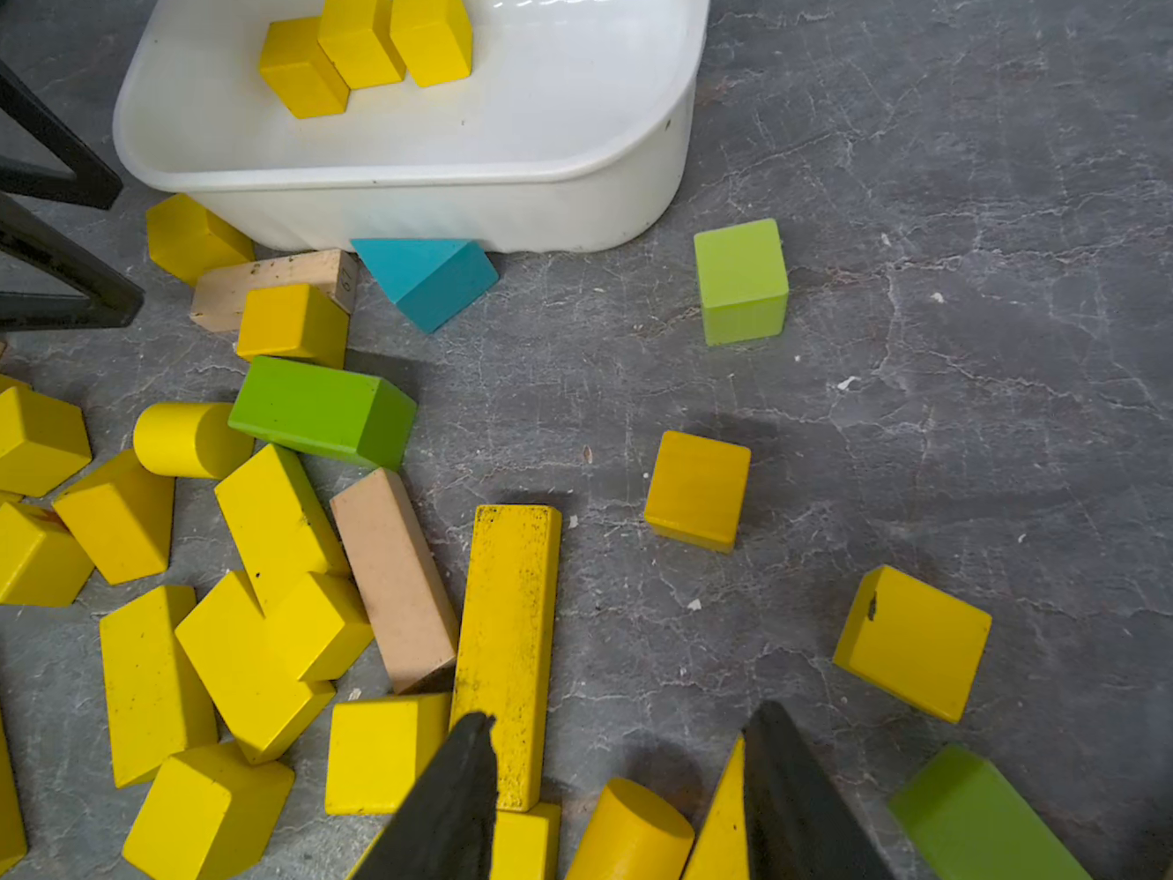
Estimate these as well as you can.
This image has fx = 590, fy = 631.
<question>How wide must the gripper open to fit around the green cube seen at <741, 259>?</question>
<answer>That'd be about 3.1 cm.</answer>
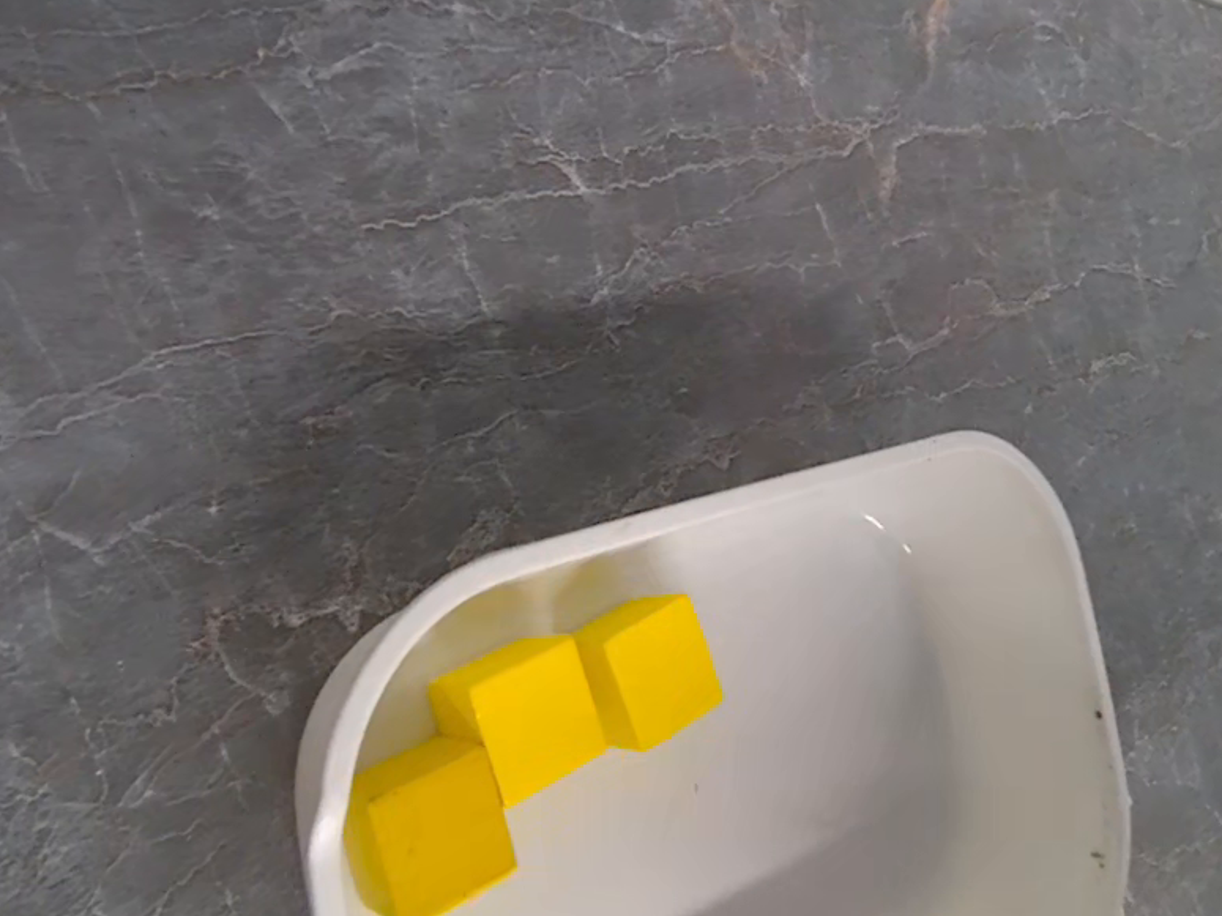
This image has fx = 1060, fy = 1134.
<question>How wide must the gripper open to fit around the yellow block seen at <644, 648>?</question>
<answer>That'd be about 3.3 cm.</answer>
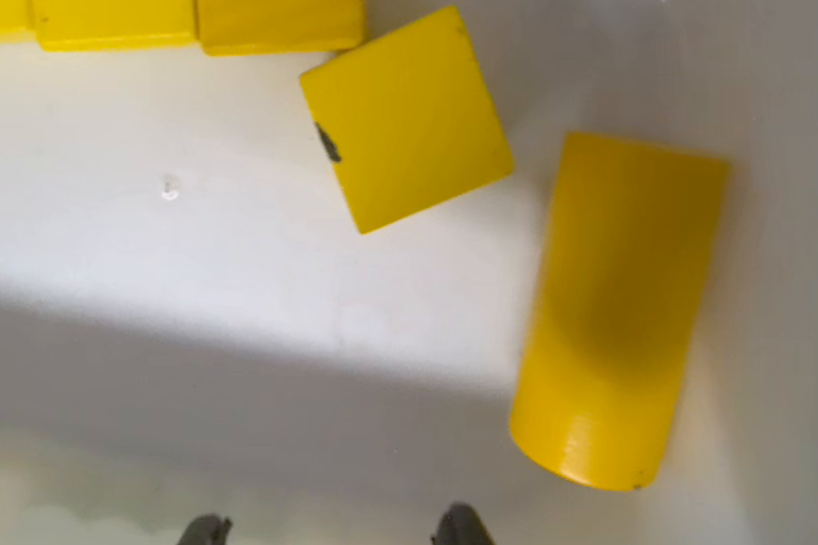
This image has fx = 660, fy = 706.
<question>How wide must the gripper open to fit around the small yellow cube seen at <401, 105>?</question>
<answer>That'd be about 3.1 cm.</answer>
